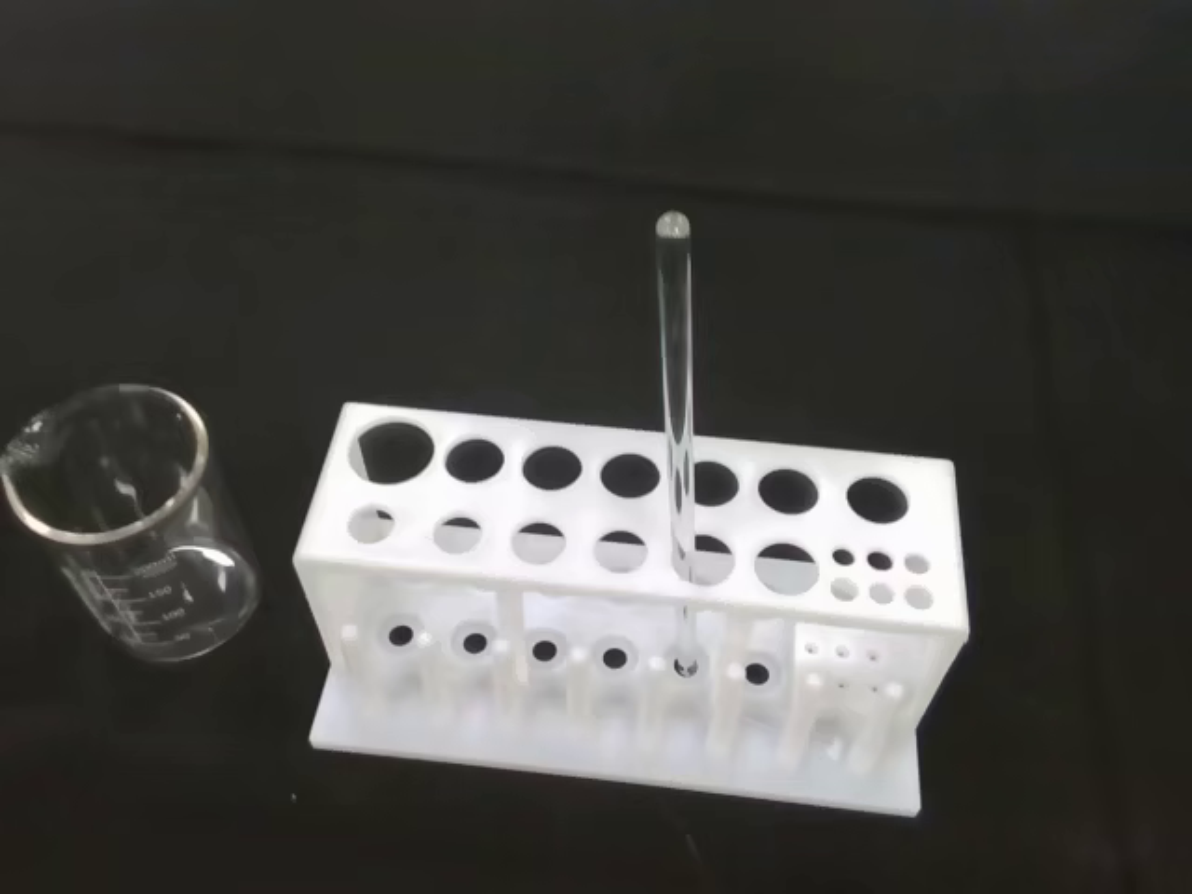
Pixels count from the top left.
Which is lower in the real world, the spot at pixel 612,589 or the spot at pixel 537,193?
The spot at pixel 537,193 is lower.
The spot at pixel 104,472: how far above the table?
It's 6.3 cm up.
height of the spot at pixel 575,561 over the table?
It's 8.8 cm up.
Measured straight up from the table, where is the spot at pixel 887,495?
It's 7.6 cm up.
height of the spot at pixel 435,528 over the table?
It's 8.6 cm up.
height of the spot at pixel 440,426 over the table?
Its height is 8.7 cm.
